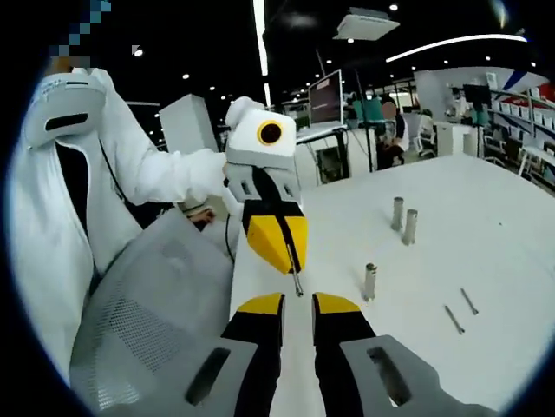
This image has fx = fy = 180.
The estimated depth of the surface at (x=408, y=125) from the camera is 2206mm.
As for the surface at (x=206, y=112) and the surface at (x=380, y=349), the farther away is the surface at (x=206, y=112).
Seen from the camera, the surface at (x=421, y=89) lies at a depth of 3349mm.
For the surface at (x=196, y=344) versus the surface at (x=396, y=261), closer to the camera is the surface at (x=196, y=344).
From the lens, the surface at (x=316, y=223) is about 423mm away.
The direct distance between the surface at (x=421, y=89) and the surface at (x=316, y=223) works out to 5872mm.
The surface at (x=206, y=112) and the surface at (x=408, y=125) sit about 4789mm from each other.
